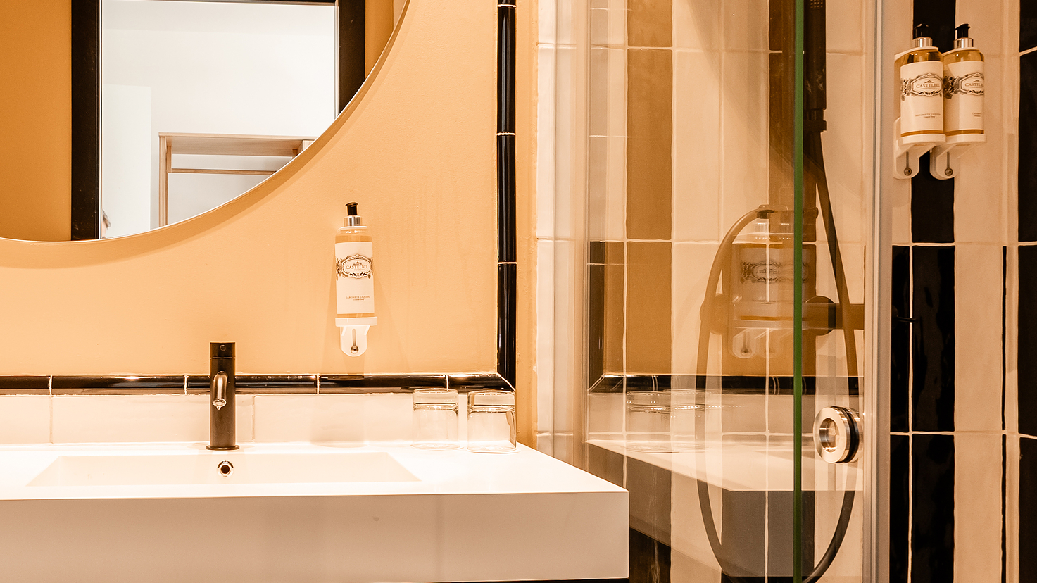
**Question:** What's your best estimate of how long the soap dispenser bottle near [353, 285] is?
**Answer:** about 0.6 feet

